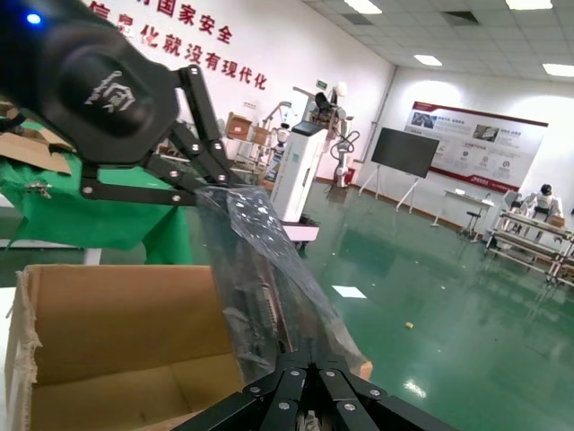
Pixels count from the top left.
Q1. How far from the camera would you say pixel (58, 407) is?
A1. 40 cm

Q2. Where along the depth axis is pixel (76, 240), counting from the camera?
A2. 93 cm

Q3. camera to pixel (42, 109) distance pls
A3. 18 cm

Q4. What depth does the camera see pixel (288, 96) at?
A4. 658 cm

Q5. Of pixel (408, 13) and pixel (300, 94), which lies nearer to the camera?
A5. Pixel (408, 13)

